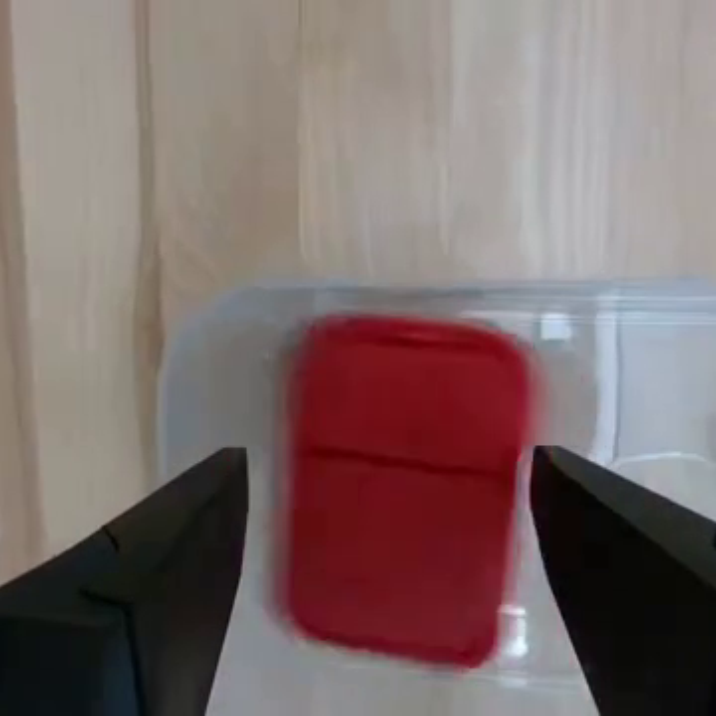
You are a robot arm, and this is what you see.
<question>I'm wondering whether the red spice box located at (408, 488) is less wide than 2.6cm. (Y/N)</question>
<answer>N.</answer>
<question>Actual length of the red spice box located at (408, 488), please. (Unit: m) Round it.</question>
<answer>About 0.06m.</answer>
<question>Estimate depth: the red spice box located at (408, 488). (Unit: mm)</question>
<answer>About 120mm.</answer>
